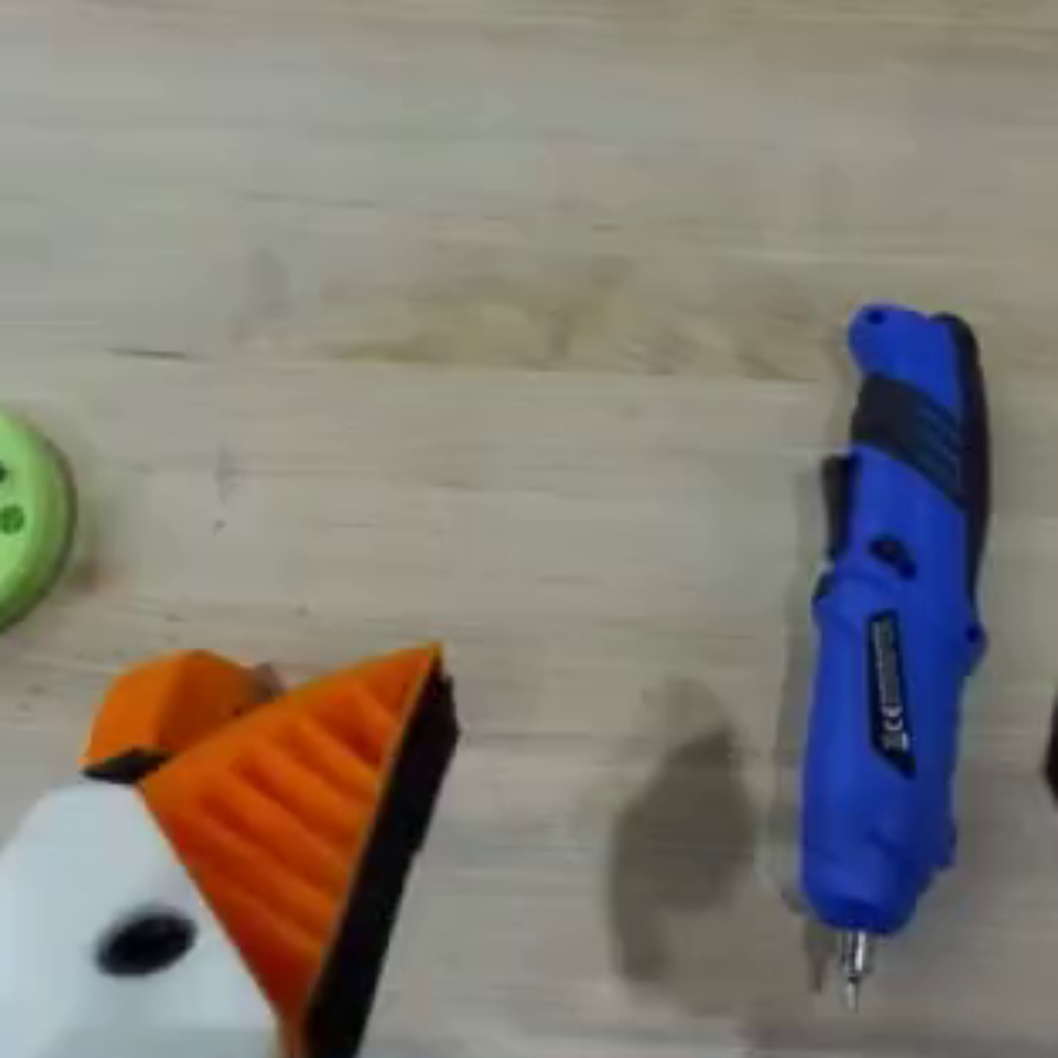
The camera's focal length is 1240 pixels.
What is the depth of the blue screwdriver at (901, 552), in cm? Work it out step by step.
Actual size ~ 20.2 cm
Edges: (878, 939), (916, 311)
Size in the image = sqrt((916 - 878)**2 + (939 - 311)**2) = 629 px
Depth = focal length * actual size / size in the image = 1240 * 20.2 / 629 = 39.8 cm
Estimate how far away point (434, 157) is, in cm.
46.8
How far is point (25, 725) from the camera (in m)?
0.426
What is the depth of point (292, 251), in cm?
46.1
